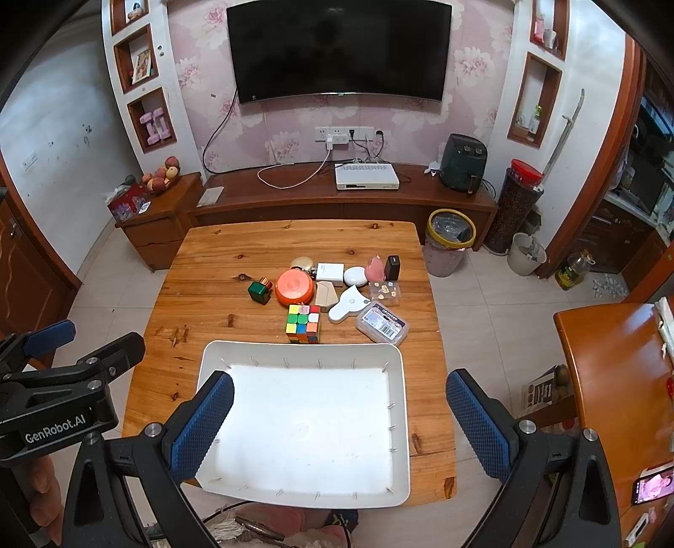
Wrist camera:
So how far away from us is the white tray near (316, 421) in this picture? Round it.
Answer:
15 in
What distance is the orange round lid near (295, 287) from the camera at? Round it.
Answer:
19 in
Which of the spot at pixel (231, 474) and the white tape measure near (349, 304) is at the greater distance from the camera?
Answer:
the white tape measure near (349, 304)
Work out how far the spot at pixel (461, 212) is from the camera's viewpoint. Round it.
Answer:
49 in
